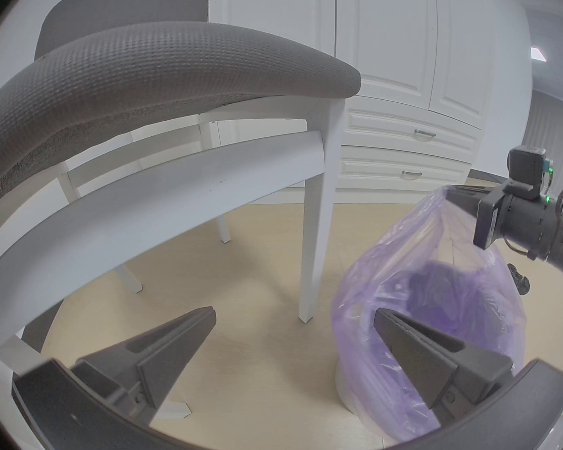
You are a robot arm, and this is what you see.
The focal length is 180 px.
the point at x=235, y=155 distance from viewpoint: 4 inches.
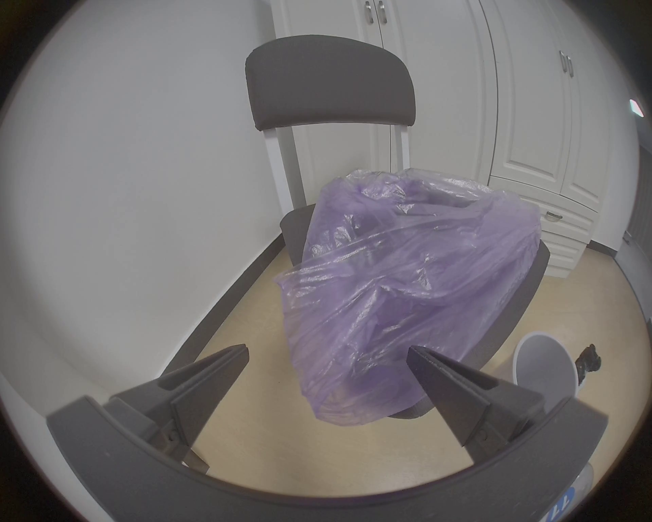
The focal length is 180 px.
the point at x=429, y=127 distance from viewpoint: 18 inches.
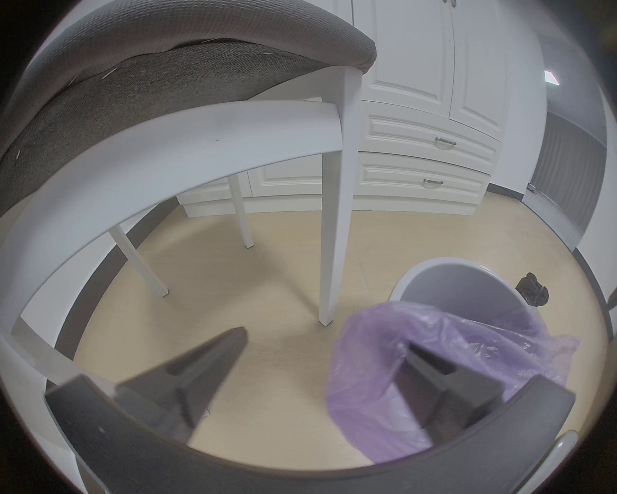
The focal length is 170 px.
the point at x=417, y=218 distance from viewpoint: 27 inches.
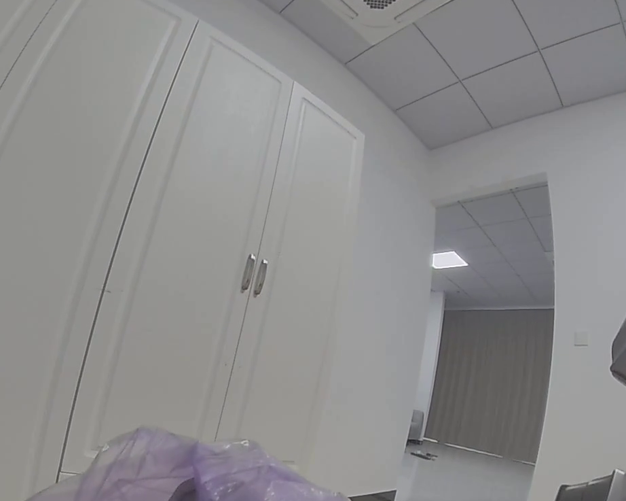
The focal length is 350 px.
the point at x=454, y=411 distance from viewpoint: 205 inches.
